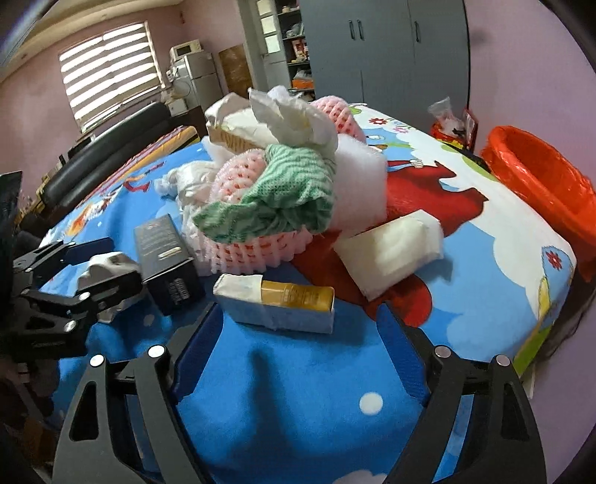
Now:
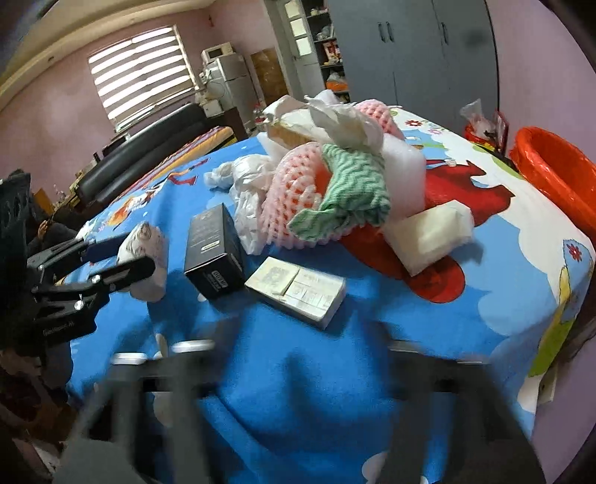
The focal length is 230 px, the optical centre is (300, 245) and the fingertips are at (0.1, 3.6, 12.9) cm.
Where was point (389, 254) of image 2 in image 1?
[343, 274]
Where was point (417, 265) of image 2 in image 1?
[376, 289]
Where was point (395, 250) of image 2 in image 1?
[349, 270]
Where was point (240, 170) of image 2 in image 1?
[183, 180]
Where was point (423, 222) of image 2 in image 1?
[383, 237]
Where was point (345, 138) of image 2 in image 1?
[289, 134]
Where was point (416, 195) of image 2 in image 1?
[375, 201]
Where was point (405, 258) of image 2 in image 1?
[361, 280]
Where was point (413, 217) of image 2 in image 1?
[372, 231]
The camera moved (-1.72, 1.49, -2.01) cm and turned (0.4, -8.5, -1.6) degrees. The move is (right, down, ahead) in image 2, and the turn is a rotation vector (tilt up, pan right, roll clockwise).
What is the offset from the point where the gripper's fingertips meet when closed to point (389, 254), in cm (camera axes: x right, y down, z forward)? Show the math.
Same point in image 1: (343, 274)
Lens distortion: small
Corrected for the turn = (343, 274) rotated by (-0.4, 8.5, 1.6) degrees = (379, 279)
Shift in y = 279 - 254 = 25 px
Pixels from centre = 279 - 245 = 34 px
Depth = (focal length * move down - pixels from centre * move ahead) / shift = (230 * 1.49 - 34 * (-2.01)) / 25 = (342.7 - (-68.34)) / 25 = 411.04 / 25 = 16.4 cm
Right of the camera ~ 6.7 cm
Down from the camera ~ 0.6 cm
Offset = (right, down, depth) - fingertips = (6.7, 0.6, 16.4) - (0.1, 3.6, 12.9) = (6.6, -3.0, 3.5) cm
Between the fingers? no
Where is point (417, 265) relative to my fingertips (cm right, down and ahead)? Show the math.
Same point in image 1: (376, 289)
Lens distortion: small
Corrected for the turn = (376, 289) rotated by (-0.4, 8.5, 1.6) degrees = (415, 296)
Shift in y = 296 - 265 = 31 px
Pixels from centre = 296 - 245 = 51 px
Depth = (focal length * move down - pixels from centre * move ahead) / shift = (230 * 1.49 - 51 * (-2.01)) / 31 = (342.7 - (-102.51)) / 31 = 445.21 / 31 = 14.4 cm
Right of the camera ~ 8.1 cm
Down from the camera ~ 1.4 cm
Offset = (right, down, depth) - fingertips = (8.1, 1.4, 14.4) - (0.1, 3.6, 12.9) = (8.0, -2.2, 1.5) cm
Between the fingers? no
